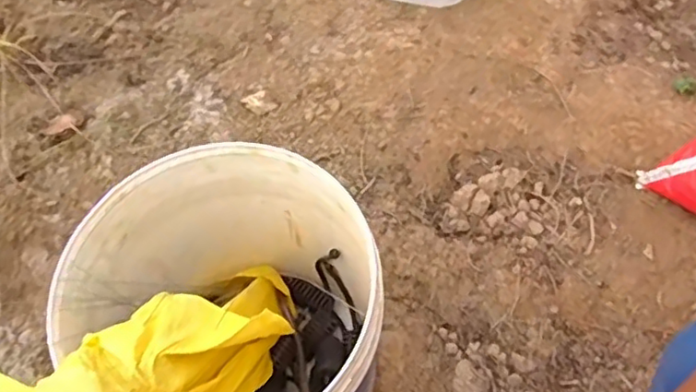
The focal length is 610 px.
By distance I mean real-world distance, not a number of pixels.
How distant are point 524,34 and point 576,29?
8.6 cm

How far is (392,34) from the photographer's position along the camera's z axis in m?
0.907

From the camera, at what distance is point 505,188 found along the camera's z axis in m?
0.818

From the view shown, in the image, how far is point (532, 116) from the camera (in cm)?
85.4

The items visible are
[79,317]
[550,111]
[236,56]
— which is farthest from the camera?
[236,56]

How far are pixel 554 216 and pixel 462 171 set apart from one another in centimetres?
14.0

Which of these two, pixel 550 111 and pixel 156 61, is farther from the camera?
pixel 156 61

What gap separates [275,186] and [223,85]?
38.9 centimetres

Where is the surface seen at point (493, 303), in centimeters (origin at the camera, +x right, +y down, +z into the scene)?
(18.1, 13.3, 73.7)

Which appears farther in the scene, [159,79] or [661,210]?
[159,79]

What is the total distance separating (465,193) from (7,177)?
2.020ft

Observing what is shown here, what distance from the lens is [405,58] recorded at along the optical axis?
0.896 metres

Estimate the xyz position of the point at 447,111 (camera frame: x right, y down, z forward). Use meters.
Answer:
(0.145, -0.122, 0.866)

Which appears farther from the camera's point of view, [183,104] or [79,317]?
[183,104]

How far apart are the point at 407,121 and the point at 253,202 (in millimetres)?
338

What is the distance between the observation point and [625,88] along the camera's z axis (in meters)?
0.855

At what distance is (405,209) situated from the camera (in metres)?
0.812

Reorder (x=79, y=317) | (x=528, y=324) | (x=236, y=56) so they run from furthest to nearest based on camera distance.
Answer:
(x=236, y=56) > (x=528, y=324) > (x=79, y=317)

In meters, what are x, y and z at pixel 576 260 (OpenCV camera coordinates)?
(0.293, 0.082, 0.755)

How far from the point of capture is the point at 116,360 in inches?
16.45

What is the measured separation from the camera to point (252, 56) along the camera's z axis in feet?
3.045

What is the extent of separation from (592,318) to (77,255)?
1.862 ft

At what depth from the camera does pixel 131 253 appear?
56.8 cm
